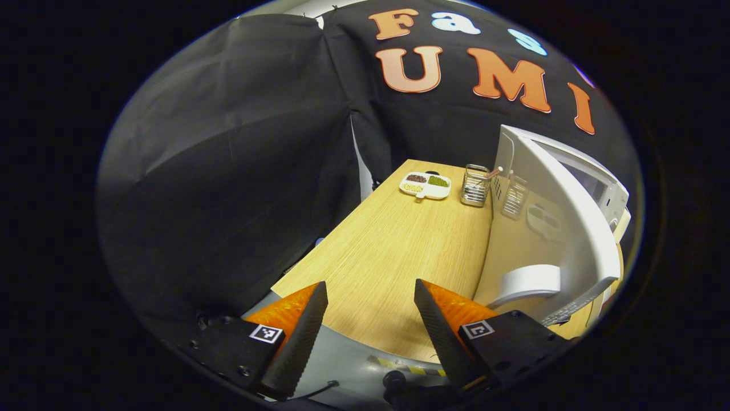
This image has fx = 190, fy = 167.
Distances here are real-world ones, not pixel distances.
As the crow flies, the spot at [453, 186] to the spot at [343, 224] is 413 millimetres.
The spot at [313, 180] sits 808 millimetres from the camera.
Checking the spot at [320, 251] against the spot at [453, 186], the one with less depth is the spot at [320, 251].
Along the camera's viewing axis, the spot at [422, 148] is 833 millimetres out.
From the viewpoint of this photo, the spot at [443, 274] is 305 millimetres away.
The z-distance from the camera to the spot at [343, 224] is 463 millimetres.
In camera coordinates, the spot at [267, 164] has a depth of 567 millimetres.
